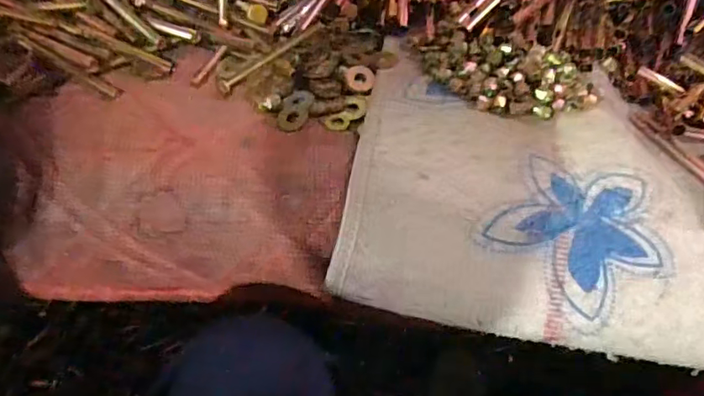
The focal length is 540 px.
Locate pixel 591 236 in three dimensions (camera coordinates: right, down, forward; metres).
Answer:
(0.165, 0.027, 0.371)

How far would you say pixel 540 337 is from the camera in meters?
0.359

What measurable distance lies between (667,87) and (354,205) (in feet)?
1.000

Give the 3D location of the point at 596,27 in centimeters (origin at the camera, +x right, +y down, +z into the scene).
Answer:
(22.4, -15.7, 49.4)

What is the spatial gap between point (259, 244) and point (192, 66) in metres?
0.176

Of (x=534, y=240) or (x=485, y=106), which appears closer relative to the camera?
(x=534, y=240)

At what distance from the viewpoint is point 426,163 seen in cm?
39.2

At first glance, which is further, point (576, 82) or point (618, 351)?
point (576, 82)

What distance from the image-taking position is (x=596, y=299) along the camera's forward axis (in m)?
0.357

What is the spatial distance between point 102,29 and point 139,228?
0.618ft

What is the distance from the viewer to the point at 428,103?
43.9 cm

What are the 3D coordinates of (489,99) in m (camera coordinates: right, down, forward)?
(0.113, -0.081, 0.441)

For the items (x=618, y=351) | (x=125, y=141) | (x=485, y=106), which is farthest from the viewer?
(x=485, y=106)

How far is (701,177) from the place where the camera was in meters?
0.423

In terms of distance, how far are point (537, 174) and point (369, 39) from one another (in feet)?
0.645

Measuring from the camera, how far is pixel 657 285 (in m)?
0.360

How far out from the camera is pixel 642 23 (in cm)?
51.6

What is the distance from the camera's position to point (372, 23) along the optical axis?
496 mm

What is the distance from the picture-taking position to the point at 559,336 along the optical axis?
35.8 centimetres

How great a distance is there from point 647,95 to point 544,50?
10.0cm

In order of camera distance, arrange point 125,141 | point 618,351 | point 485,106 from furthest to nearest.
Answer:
point 485,106 → point 125,141 → point 618,351

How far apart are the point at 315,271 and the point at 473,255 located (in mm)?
116

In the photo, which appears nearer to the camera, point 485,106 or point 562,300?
point 562,300
